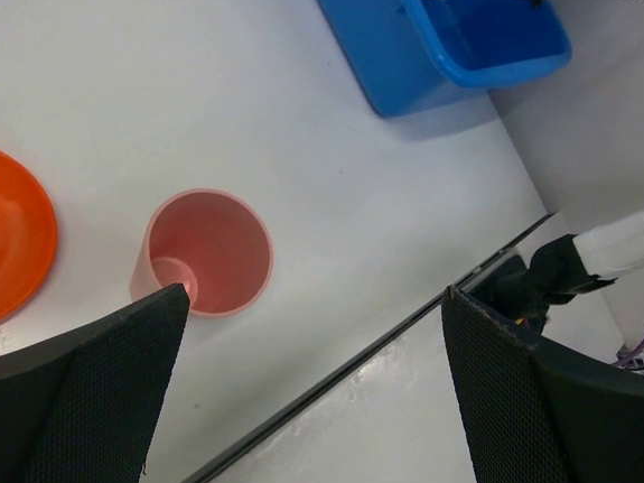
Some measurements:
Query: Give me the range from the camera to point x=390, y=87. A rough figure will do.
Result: Roughly 56 centimeters from the viewpoint.
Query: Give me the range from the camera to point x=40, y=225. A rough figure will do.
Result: Roughly 34 centimeters from the viewpoint.
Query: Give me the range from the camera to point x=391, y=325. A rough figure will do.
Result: Roughly 52 centimeters from the viewpoint.
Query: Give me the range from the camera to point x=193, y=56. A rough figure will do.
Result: Roughly 47 centimeters from the viewpoint.
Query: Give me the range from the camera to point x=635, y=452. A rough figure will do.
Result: Roughly 5 centimeters from the viewpoint.
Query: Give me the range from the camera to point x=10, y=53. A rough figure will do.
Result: Roughly 37 centimeters from the viewpoint.
